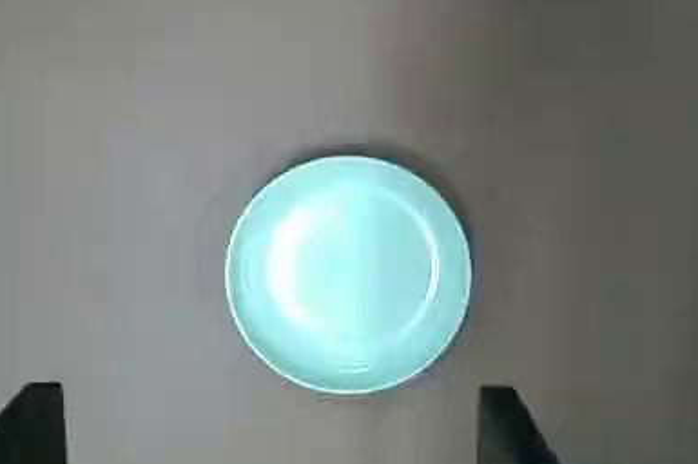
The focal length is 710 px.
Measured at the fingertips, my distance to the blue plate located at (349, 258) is 443 mm.
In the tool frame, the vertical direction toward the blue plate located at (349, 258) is down.
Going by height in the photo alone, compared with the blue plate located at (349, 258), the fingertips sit lower.
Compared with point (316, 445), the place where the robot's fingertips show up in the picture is higher.
